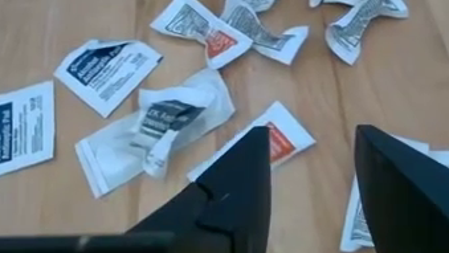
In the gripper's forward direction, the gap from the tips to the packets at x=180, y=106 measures 11.6 cm.
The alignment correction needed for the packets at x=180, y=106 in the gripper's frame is 5.9 cm left and 4.6 cm down.
